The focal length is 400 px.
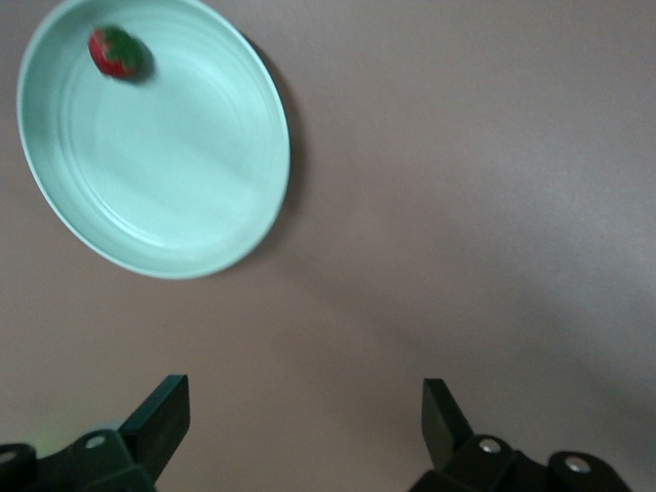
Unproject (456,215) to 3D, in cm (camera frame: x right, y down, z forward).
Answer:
(9.4, -2.6, 29.7)

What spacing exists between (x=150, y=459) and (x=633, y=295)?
34.3cm

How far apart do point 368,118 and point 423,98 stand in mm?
40

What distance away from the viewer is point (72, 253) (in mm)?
345

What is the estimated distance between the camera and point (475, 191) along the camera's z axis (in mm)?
289

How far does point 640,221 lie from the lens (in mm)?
284

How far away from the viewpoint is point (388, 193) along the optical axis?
29.7 cm

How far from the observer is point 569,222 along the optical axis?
0.949 feet

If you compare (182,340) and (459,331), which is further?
(182,340)

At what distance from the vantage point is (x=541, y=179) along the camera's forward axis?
281 millimetres

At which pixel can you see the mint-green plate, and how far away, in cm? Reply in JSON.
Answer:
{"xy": [154, 144], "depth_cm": 29.9}

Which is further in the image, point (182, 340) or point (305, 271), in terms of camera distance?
point (182, 340)

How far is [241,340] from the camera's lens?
14.05 inches

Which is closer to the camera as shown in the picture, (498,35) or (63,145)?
(498,35)

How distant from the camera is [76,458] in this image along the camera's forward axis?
0.321 feet

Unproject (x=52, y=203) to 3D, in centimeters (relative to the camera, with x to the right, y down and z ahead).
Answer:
(-21.0, -3.5, 29.7)

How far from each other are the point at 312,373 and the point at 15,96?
327 millimetres

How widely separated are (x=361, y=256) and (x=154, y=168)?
17.5cm
